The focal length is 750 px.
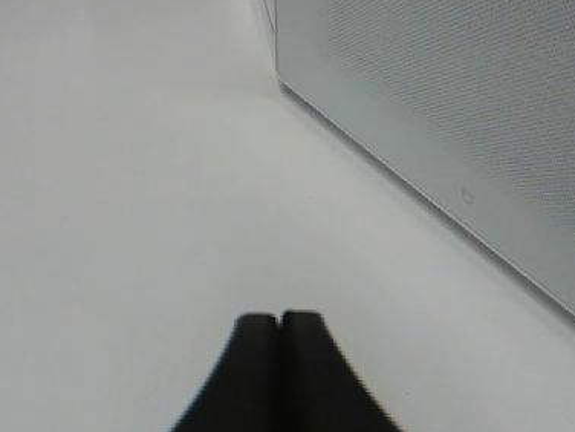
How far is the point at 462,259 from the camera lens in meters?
0.43

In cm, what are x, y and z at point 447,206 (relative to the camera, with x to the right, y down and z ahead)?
(9.2, -0.6, 43.8)

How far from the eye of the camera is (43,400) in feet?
1.25

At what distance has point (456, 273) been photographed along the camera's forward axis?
0.42m

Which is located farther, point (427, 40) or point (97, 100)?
point (97, 100)

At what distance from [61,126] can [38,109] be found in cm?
2.5

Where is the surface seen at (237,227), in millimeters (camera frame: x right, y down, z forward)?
(-30, 7, 448)

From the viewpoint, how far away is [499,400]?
14.90 inches

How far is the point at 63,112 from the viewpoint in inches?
20.24

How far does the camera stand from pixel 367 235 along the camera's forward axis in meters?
0.44

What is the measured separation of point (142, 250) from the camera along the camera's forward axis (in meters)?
0.44

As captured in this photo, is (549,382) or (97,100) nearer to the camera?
(549,382)

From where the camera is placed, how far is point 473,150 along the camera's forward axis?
391 mm

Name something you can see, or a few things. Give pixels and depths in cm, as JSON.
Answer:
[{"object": "white table", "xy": [20, 172], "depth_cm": 47.9}]

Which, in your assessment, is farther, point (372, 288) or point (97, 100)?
point (97, 100)

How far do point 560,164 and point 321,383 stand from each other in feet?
0.92

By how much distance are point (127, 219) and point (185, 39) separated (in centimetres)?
17.4
